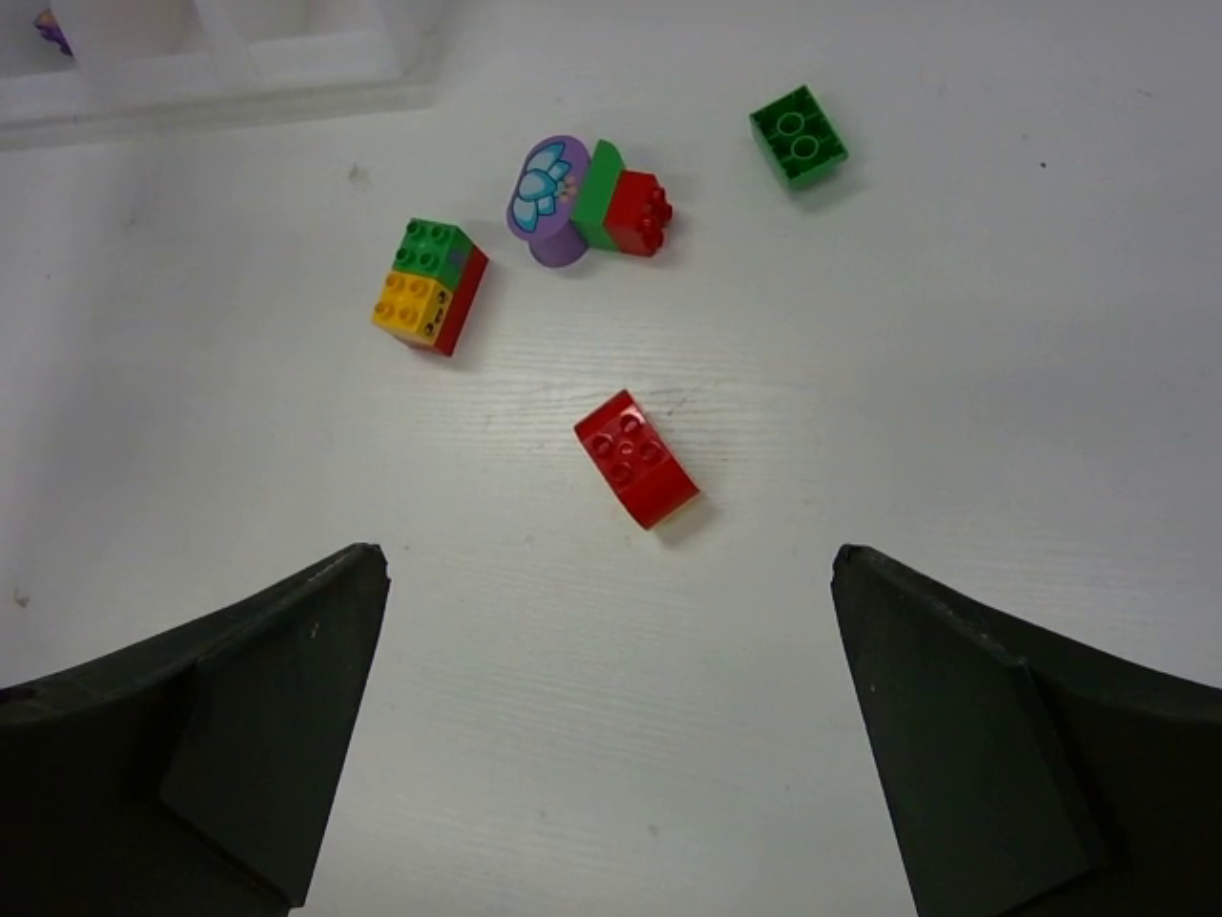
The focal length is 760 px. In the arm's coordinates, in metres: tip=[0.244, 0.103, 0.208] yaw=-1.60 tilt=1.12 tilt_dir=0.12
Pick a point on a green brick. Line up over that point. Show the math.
Green brick: at (795, 134)
Where the gripper would land: (749, 606)
Error right in the image: about 0.037 m
Error up in the image: about 0.228 m
Image right, in the arm's axes = (cos(yaw), sin(yaw)) = (cos(-1.60), sin(-1.60)) = (-0.029, -1.000)
Image up, in the arm's axes = (-sin(yaw), cos(yaw)) = (1.000, -0.029)
Move = error right * image right + error up * image up = 0.037 * (-0.029, -1.000) + 0.228 * (1.000, -0.029) = (0.227, -0.044) m
Goal = tip + move = (0.244, 0.103) + (0.227, -0.044) = (0.471, 0.059) m
Distance to move = sqrt(0.227^2 + (-0.044)^2) = 0.231 m
Lined up before moving (within 0.02 m)? 0.231 >= 0.02, so no
